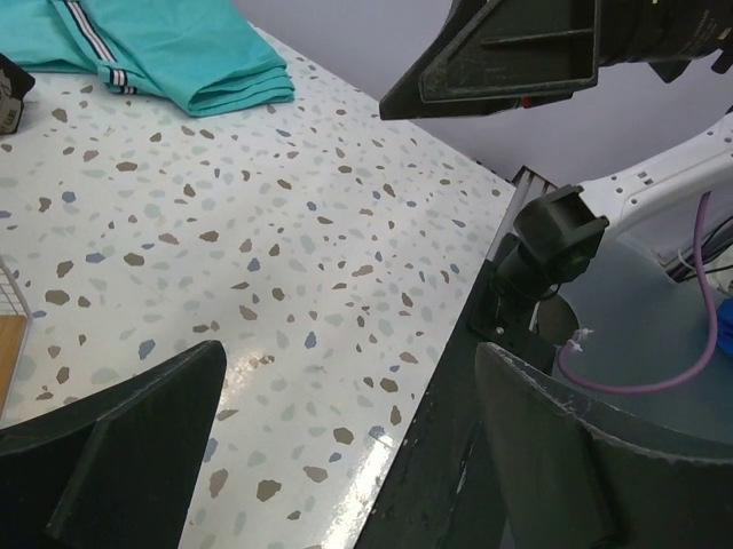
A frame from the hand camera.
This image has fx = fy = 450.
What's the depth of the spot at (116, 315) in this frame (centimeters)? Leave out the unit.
38.8

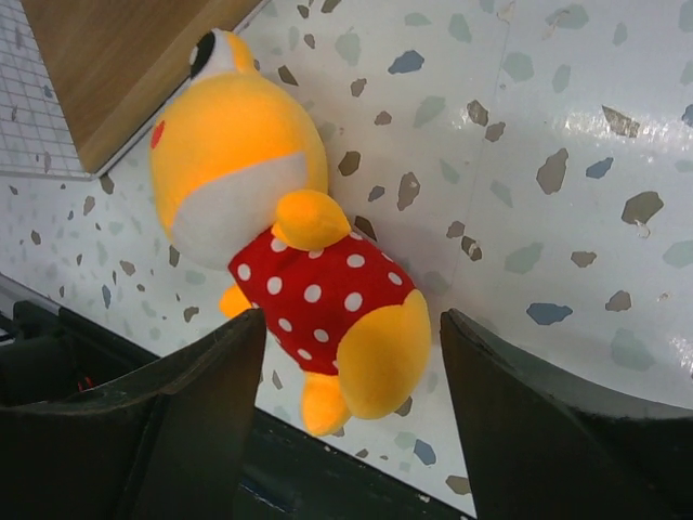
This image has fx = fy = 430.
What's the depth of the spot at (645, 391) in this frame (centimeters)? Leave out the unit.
18.8

